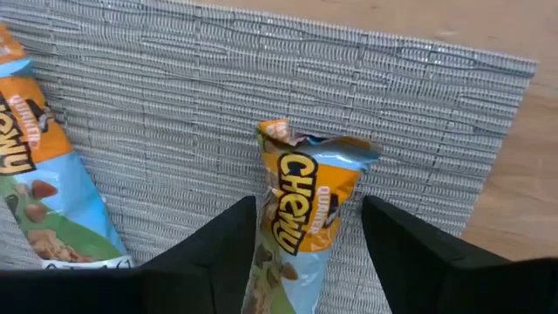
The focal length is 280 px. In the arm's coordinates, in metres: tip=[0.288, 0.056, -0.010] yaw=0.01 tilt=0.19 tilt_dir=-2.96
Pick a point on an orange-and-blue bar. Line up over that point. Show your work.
Orange-and-blue bar: pixel (300, 217)
Spot straight below the gripper: (309, 206)
Offset right in the image ≈ -0.001 m
Offset up in the image ≈ 0.007 m, after correcting for the viewing angle (in raw pixels, the point is below the landing spot)
Image right, in the arm's axes = (cos(yaw), sin(yaw)) = (cos(0.01), sin(0.01)) = (1.000, 0.010)
Image up, in the arm's axes = (-sin(yaw), cos(yaw)) = (-0.010, 1.000)
Move = offset right × image right + offset up × image up = -0.001 × (1.000, 0.010) + 0.007 × (-0.010, 1.000) = (-0.001, 0.007) m
New position = tip + move = (0.288, 0.056) + (-0.001, 0.007) = (0.287, 0.063) m
Length of the move = √((-0.001)² + 0.007²) = 0.007 m
Lined up already (within 0.02 m)? 0.007 < 0.02, so yes
